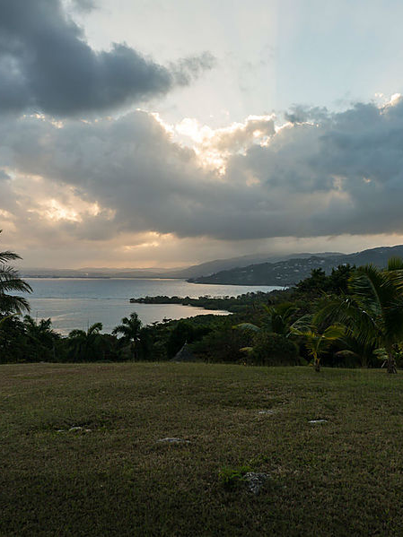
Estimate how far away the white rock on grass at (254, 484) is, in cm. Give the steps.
Opposite edges: (243, 477), (268, 477)
True span ~ 21.1 cm
Span in pixels = 268 - 243 = 25 px
Focal length ~ 390 px
Depth = focal length * true span / span in pixels = 390 * 21.1 / 25 = 329.2 cm
